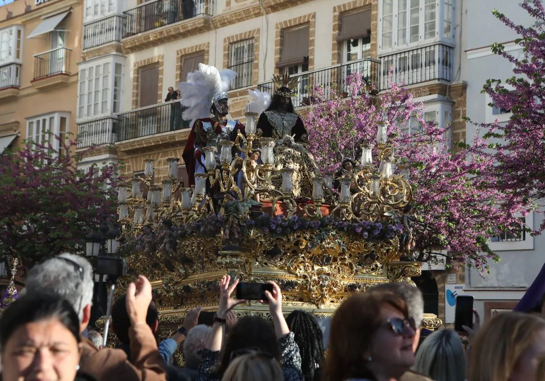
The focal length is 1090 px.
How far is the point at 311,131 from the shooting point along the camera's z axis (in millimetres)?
19297

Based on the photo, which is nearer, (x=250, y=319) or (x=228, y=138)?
(x=250, y=319)

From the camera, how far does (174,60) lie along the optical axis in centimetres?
2780

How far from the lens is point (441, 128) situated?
2039 centimetres

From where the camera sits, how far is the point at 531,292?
6633 mm

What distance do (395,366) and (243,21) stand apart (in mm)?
22771

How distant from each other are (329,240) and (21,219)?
13.9m

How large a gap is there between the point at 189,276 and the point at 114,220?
33.1 ft

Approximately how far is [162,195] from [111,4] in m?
18.0

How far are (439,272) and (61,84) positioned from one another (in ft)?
45.6

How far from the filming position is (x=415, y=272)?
1075 cm

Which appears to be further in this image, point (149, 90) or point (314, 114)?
point (149, 90)

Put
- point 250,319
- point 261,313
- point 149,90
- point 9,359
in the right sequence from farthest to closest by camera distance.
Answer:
point 149,90 → point 261,313 → point 250,319 → point 9,359

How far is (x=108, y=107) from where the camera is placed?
29.0 m

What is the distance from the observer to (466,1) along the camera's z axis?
2216cm

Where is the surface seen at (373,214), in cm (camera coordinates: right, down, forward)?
(99, 23, 1067)

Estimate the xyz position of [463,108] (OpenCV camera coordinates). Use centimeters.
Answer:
(383, -165, 2181)

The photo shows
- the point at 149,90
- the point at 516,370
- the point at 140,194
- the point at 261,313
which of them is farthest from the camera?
the point at 149,90

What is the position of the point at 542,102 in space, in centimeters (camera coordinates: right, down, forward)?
(352, -114, 1422)

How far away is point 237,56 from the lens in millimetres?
26469

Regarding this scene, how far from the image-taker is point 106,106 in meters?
29.1

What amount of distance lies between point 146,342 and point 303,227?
19.2ft

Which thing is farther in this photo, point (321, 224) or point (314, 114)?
point (314, 114)
